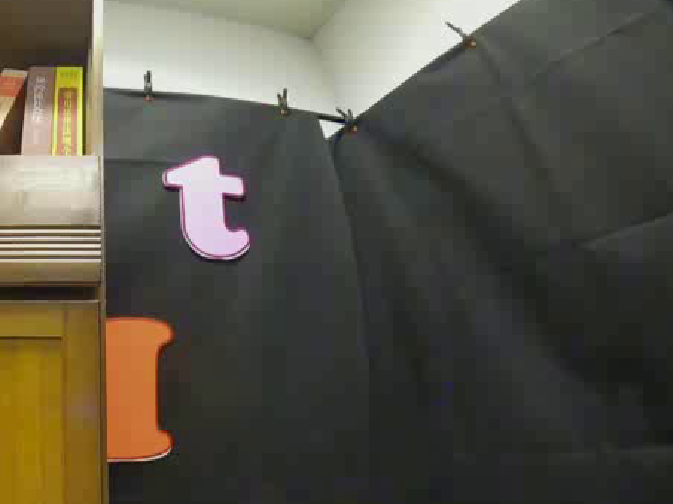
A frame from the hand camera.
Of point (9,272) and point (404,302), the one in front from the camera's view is point (9,272).
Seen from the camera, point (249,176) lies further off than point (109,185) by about 7.5 in.
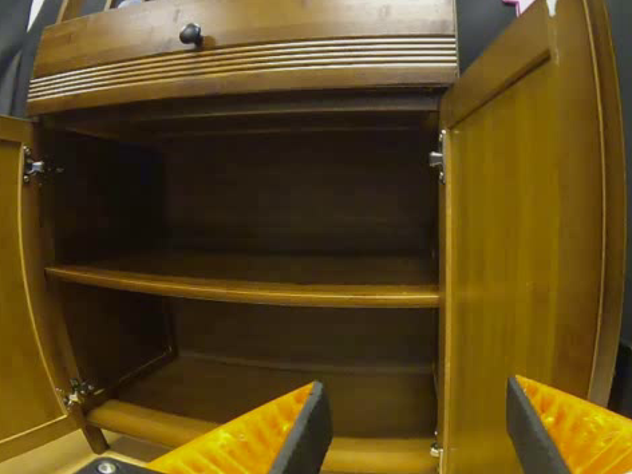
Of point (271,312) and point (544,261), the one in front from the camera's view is point (544,261).
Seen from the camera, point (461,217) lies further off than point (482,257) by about 2.4 in.
